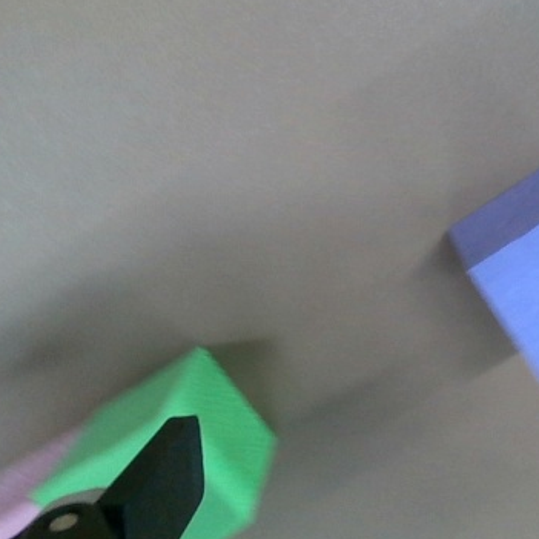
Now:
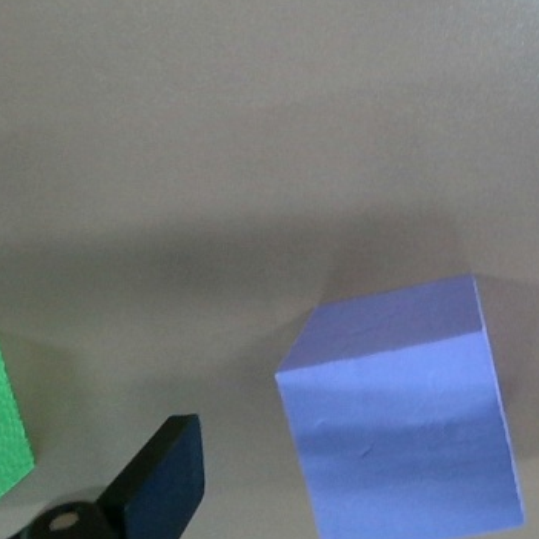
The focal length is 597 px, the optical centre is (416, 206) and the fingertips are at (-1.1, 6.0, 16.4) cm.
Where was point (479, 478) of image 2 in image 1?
out of view
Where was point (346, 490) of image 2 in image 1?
out of view
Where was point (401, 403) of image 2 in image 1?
out of view
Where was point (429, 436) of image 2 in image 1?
out of view
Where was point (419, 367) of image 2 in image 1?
out of view
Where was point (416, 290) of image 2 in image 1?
[527, 182]
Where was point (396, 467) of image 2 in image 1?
out of view
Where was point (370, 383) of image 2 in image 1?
out of view
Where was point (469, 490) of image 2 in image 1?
out of view
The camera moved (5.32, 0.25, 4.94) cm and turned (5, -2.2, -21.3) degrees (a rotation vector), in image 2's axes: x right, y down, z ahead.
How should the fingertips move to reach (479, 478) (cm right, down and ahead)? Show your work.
Match in image 1: out of view, so can't triangulate
Depth ≈ 16.5 cm
Right of the camera = (x − centre x) × depth ÷ focal length = (479 − 416) × 16.5 ÷ 597 = 1.7 cm
Down from the camera = (y − centre y) × depth ÷ focal length = (478 − 206) × 16.5 ÷ 597 = 7.5 cm
Offset = (right, down, depth) − fingertips = (1.7, 7.5, 16.5) − (-1.1, 6.0, 16.4) = (2.8, 1.5, 0.1) cm
Between the fingers? maybe
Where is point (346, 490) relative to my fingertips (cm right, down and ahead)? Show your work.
Match in image 1: out of view, so can't triangulate
Depth ≈ 16.7 cm
Right of the camera = (x − centre x) × depth ÷ focal length = (346 − 416) × 16.7 ÷ 597 = -2.0 cm
Down from the camera = (y − centre y) × depth ÷ focal length = (490 − 206) × 16.7 ÷ 597 = 7.9 cm
Offset = (right, down, depth) − fingertips = (-2.0, 7.9, 16.7) − (-1.1, 6.0, 16.4) = (-0.9, 1.9, 0.3) cm
Between the fingers? no
